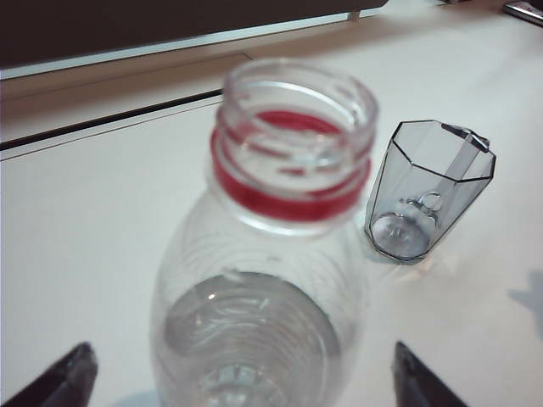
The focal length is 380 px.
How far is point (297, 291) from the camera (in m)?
0.30
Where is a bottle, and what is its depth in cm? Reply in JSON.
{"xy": [271, 246], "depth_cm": 33.1}
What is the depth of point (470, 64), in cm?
70.7
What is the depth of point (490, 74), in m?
0.69
